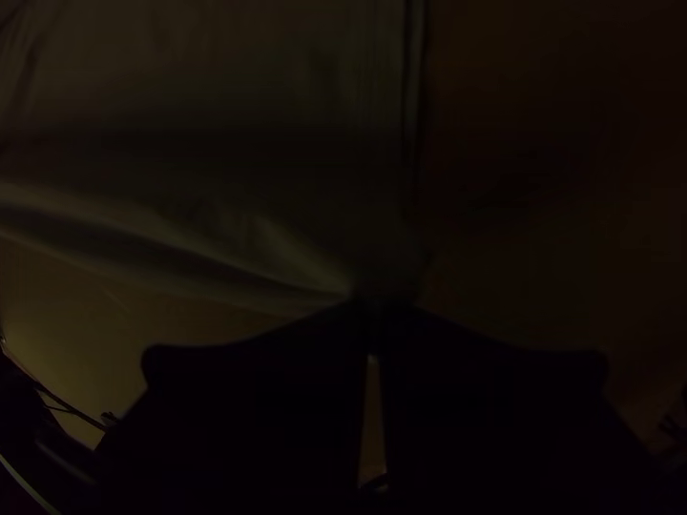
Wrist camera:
The depth of the point at (x=532, y=297) is 4.8 in.
The camera depth at the point at (x=569, y=218) is 4.3 in.
Of the point at (x=442, y=297) and the point at (x=298, y=61), the one with the larger depth is the point at (x=442, y=297).
The estimated depth of the point at (x=610, y=92) from the camera is 4.1 in.
From where the picture was taken, the point at (x=247, y=194) is about 4.6 in away.
The distance between the lens and the point at (x=359, y=115) is 4.1 in.
Between the point at (x=532, y=297) and the point at (x=569, y=218), the distance is 1.4 in.
